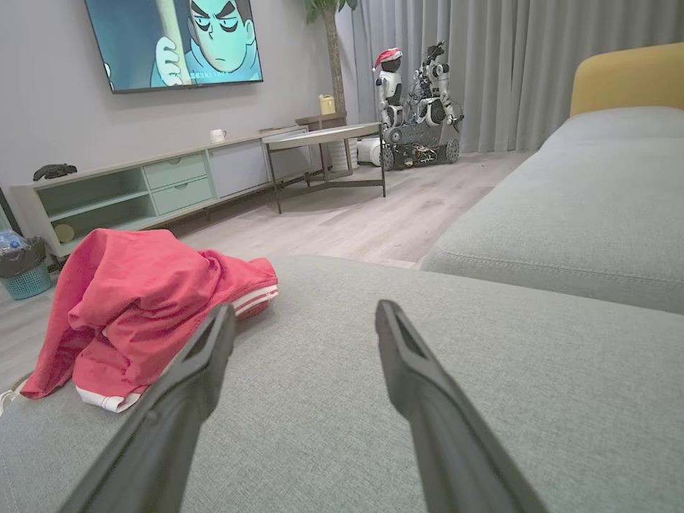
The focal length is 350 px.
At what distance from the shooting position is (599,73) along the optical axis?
7.658 ft

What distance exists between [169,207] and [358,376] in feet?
6.84

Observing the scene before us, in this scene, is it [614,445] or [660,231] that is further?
[660,231]

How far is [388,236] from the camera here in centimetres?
171.1

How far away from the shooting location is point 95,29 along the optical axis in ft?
6.03

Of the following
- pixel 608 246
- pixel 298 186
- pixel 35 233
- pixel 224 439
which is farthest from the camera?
pixel 298 186

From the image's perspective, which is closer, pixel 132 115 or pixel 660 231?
pixel 660 231

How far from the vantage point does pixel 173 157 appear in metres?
2.01

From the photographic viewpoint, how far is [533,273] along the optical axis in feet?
1.79

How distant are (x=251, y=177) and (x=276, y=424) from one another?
8.107 ft

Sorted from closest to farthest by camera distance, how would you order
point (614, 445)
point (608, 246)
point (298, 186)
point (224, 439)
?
point (614, 445)
point (224, 439)
point (608, 246)
point (298, 186)

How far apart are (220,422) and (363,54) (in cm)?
429.8

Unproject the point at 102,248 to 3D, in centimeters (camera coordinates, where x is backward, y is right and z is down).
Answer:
(-36.3, -26.6, -1.0)

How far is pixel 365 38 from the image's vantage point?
3834mm

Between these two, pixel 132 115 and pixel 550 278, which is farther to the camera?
pixel 132 115

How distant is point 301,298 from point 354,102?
3932mm

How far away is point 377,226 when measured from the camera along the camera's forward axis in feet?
6.16

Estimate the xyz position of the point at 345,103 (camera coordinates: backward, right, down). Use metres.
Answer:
(-3.473, 0.020, -1.445)

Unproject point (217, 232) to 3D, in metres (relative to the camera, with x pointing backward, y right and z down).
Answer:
(-2.181, -0.791, -0.154)

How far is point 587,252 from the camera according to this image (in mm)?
530

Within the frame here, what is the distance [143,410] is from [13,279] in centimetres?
208.1

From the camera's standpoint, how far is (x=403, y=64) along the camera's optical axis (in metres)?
3.66

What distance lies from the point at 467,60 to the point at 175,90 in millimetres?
2561
